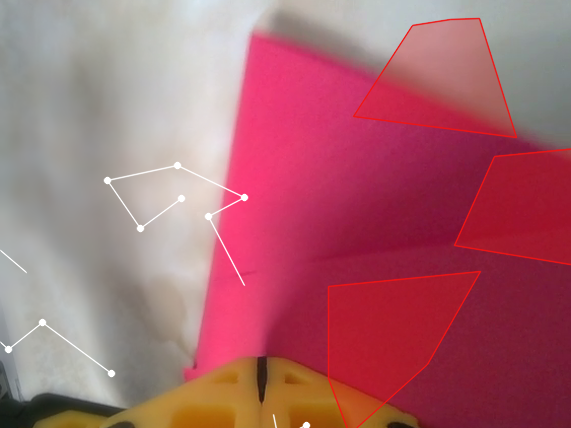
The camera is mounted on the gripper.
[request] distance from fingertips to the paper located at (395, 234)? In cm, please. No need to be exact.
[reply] 5cm.
